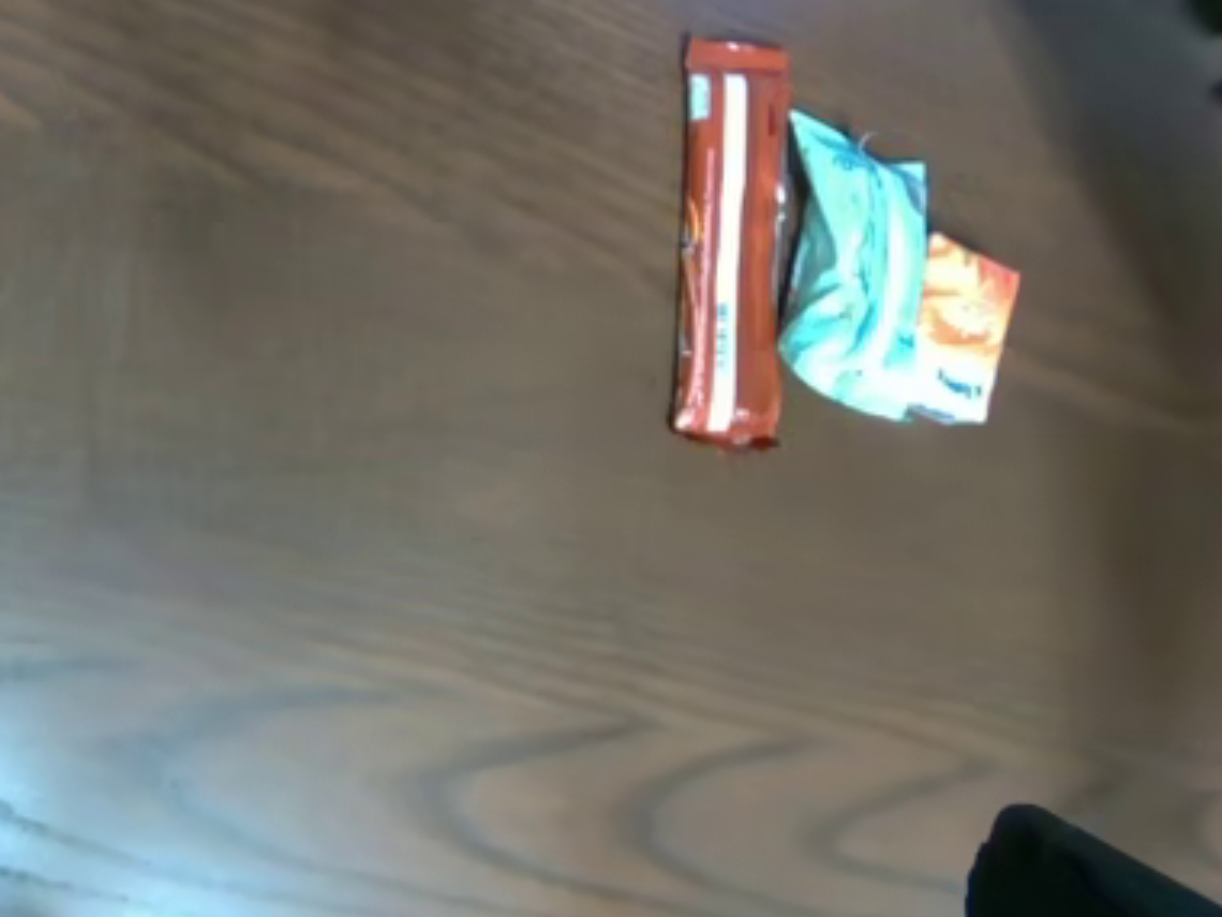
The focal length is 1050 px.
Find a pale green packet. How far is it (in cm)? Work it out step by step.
Pixel: (857, 281)
Opposite edges: (847, 404), (861, 147)
Size in pixels = sqrt((861 - 847)**2 + (404 - 147)**2) = 257 px
True size ~ 11.2 cm
Distance from the camera = focal length * true size / size in pixels = 1050 * 11.2 / 257 = 45.8 cm
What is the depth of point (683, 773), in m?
0.457
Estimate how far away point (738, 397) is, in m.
0.448
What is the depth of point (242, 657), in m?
0.397
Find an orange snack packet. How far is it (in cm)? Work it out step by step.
Pixel: (728, 368)
Opposite edges: (725, 444), (740, 43)
Size in pixels = sqrt((740 - 725)**2 + (444 - 43)**2) = 401 px
True size ~ 17.4 cm
Distance from the camera = focal length * true size / size in pixels = 1050 * 17.4 / 401 = 45.6 cm
